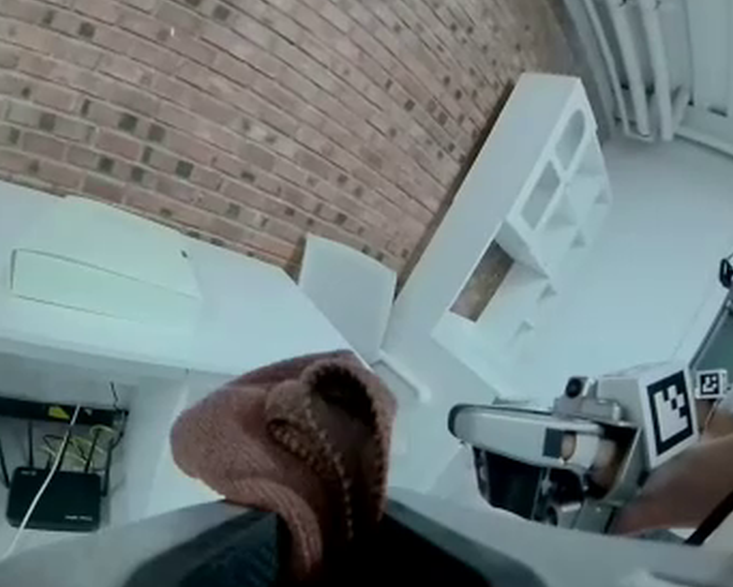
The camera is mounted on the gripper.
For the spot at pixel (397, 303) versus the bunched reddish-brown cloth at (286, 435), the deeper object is the spot at pixel (397, 303).
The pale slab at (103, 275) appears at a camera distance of 12.6 inches.
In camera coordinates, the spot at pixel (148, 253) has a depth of 17.1 inches.
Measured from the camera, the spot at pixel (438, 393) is 45.1 inches away.
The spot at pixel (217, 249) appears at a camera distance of 34.2 inches.
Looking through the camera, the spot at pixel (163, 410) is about 19.2 inches away.
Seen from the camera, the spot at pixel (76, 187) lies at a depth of 24.6 inches.
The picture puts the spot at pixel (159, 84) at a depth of 25.6 inches.
